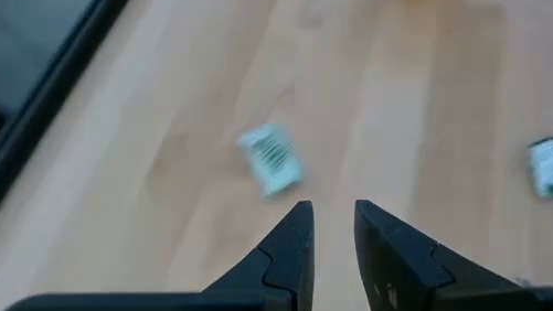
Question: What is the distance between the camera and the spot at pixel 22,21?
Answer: 197 cm

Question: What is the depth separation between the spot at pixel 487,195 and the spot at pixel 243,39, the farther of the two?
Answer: 10 cm

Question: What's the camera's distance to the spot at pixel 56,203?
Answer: 28 cm

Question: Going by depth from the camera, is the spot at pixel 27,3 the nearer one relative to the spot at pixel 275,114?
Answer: no

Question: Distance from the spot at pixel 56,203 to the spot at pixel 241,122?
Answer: 15 cm

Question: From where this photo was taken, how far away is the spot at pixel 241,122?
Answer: 28 cm

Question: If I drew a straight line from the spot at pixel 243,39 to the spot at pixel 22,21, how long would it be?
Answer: 221 cm

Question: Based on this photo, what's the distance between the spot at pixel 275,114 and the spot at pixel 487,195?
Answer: 15 cm

